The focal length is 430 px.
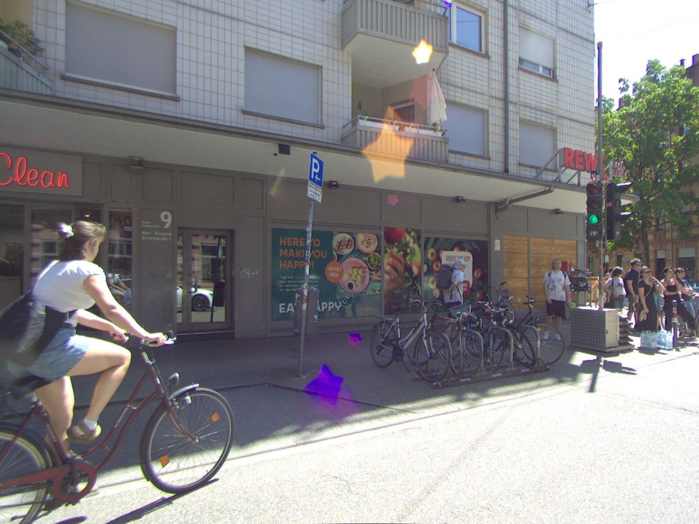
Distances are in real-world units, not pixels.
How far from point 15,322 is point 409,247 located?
9249 mm

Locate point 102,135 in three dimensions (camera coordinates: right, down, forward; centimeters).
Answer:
(-404, -199, 729)

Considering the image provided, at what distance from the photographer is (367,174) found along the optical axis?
381 inches

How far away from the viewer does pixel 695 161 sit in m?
33.8

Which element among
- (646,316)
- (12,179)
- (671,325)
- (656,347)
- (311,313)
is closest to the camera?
(311,313)

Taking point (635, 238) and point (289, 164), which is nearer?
point (289, 164)

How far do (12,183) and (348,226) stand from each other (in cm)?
624

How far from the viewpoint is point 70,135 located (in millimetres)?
7236

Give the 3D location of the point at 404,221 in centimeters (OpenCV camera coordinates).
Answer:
(143, -101, 1105)

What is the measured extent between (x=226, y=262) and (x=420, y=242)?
5.05 meters

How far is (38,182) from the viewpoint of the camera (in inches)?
296

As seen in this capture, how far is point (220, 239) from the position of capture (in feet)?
39.8

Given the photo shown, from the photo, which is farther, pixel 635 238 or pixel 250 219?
pixel 635 238

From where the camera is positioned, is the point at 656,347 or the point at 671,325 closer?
the point at 656,347

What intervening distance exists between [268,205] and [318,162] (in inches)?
128

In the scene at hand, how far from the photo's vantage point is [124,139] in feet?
24.5

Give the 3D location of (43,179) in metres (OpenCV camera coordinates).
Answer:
(-5.14, -1.33, 7.56)

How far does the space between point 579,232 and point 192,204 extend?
1234cm

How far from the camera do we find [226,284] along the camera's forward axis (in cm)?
1132

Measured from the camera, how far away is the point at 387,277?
35.1ft

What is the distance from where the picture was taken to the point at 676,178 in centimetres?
3069

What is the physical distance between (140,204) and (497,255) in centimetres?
931

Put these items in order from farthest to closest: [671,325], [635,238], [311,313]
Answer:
1. [635,238]
2. [671,325]
3. [311,313]
